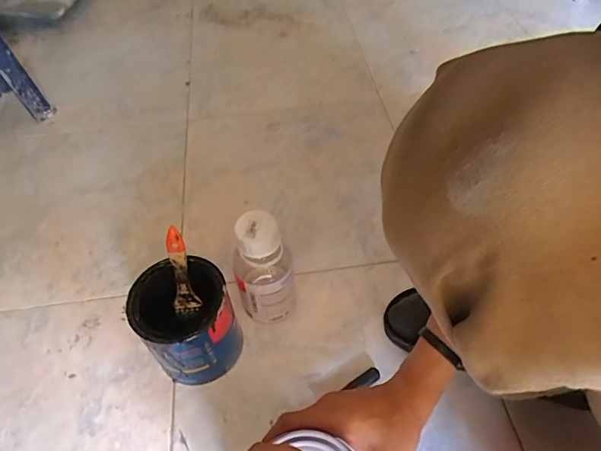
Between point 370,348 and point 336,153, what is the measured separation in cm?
37.2

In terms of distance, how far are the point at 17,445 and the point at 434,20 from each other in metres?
1.16

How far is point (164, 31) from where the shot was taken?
1119mm

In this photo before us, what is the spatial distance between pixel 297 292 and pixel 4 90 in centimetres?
66.4

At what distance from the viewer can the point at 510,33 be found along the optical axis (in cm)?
108.4

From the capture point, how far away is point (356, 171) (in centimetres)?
77.0

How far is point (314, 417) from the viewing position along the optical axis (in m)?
0.42

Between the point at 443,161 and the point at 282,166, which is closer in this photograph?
the point at 443,161

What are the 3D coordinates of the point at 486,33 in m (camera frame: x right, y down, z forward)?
(0.447, -0.461, 1.071)

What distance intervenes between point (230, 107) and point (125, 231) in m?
0.34

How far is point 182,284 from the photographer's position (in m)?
0.53

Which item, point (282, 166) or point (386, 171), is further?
point (282, 166)

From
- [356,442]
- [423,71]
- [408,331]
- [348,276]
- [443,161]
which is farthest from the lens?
[423,71]

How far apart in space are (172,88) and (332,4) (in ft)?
1.68

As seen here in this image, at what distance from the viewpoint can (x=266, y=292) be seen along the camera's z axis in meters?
0.54

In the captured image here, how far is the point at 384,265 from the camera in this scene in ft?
2.18

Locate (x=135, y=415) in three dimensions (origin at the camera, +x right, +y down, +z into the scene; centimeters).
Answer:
(-19.9, 22.9, 53.9)

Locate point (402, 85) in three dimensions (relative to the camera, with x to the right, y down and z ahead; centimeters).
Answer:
(21.3, -29.1, 92.9)

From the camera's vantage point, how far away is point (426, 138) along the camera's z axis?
0.577 ft

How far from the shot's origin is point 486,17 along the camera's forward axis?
3.553ft

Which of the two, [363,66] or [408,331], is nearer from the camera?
[408,331]

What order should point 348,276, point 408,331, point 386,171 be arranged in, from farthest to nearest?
point 348,276, point 408,331, point 386,171

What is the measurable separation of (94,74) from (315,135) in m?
0.57
